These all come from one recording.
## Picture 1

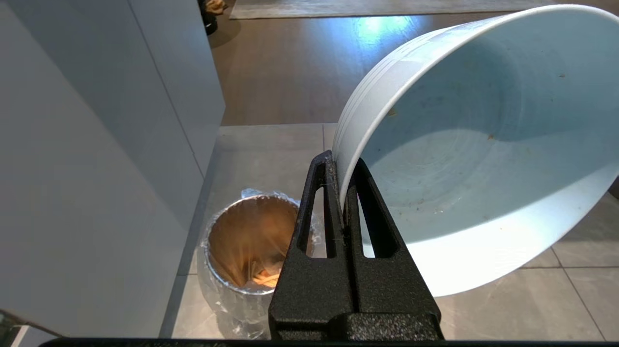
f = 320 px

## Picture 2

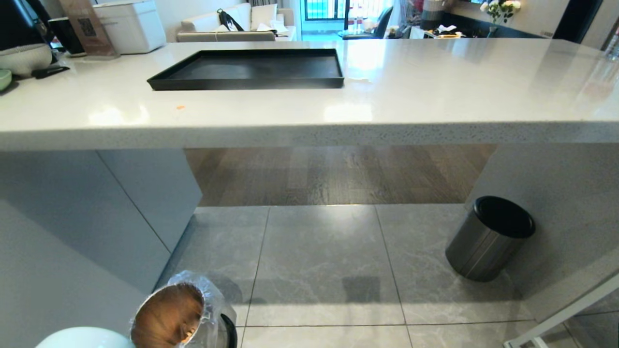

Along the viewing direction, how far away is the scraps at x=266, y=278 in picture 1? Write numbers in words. seventy-five centimetres
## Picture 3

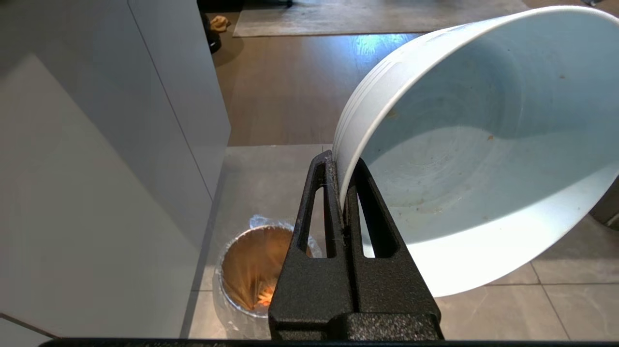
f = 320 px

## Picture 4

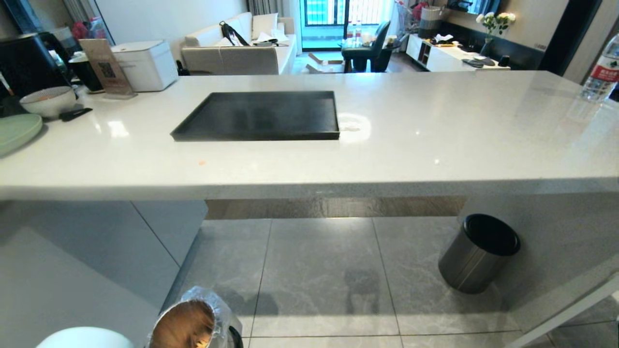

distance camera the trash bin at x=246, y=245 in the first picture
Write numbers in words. sixty-eight centimetres
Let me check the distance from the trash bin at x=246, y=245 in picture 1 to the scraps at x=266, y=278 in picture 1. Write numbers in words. twelve centimetres
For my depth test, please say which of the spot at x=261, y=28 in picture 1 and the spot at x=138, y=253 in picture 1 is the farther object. the spot at x=261, y=28 in picture 1
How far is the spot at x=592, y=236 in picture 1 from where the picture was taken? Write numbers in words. eighty-five centimetres
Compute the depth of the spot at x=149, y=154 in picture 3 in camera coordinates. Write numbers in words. sixty centimetres
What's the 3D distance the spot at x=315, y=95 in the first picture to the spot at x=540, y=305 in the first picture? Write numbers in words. one hundred one centimetres
